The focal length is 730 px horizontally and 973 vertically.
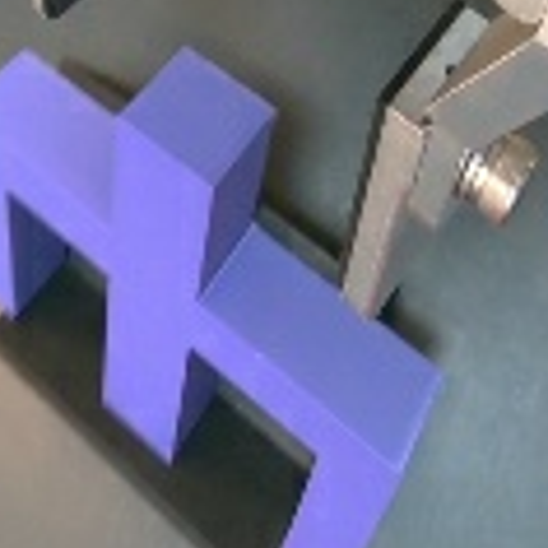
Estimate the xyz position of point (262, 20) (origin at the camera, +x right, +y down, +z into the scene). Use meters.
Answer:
(-0.005, -0.070, 0.268)

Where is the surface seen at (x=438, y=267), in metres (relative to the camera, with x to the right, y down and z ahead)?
(0.055, -0.002, 0.255)

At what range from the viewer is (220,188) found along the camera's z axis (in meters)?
0.178

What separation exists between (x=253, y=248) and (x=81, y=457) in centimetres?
12.3

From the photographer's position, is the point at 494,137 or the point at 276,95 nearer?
the point at 494,137

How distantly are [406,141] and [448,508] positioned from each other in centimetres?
17.0

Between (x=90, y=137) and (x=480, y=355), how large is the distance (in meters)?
0.139

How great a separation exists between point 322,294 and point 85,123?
0.279ft

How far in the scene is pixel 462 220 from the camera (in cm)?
25.3

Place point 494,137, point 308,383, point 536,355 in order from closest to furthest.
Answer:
point 494,137, point 308,383, point 536,355

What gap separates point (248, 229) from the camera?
0.710ft

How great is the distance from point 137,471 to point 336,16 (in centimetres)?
13.8

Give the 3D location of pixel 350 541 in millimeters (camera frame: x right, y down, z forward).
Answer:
(21, 57, 211)

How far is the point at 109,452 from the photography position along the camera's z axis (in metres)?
0.246

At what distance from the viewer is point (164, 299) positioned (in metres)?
0.205

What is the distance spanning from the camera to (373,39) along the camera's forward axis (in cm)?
25.9

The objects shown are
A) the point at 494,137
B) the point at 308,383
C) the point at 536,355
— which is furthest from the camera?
the point at 536,355

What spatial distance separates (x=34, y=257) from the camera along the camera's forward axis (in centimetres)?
25.9

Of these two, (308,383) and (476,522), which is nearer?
(308,383)

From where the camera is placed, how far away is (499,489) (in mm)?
252

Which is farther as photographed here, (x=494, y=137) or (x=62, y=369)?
(x=62, y=369)

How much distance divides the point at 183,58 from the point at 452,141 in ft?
0.360

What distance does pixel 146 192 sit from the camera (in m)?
0.188
